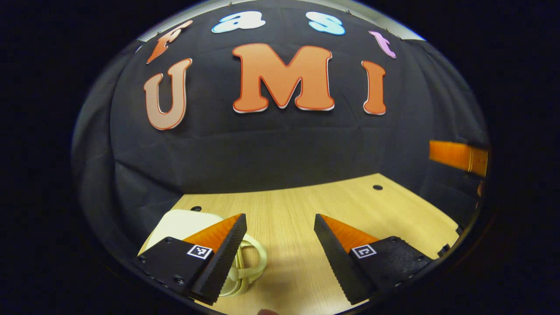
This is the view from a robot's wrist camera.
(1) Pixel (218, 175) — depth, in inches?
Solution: 23.6 in
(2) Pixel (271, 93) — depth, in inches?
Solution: 18.0 in
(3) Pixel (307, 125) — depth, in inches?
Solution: 21.3 in
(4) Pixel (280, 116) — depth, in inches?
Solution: 20.1 in
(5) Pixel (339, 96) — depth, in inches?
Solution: 19.5 in
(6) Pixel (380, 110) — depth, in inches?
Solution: 21.3 in
